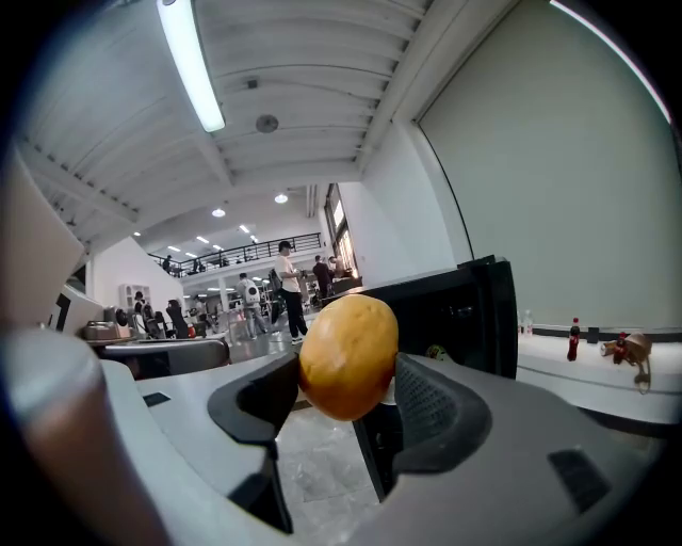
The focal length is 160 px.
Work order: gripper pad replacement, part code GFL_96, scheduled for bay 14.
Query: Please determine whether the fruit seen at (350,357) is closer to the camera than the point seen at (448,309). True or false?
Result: true
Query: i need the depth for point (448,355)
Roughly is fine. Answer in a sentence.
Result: The image puts point (448,355) at a depth of 0.5 m.
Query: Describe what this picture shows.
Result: A gripper holds a yellow-orange round fruit in a large white indoor space, with people, a railed upper level and bright ceiling lights behind it.
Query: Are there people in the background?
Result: Yes, several people are in the background.
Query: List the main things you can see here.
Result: Gripper, yellow-orange fruit, people, ceiling lights, black open box-like object, bottle with dark contents
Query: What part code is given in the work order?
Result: GFL_96
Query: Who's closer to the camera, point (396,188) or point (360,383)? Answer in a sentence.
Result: Between point (396,188) and point (360,383), the one closer to the camera is point (360,383).
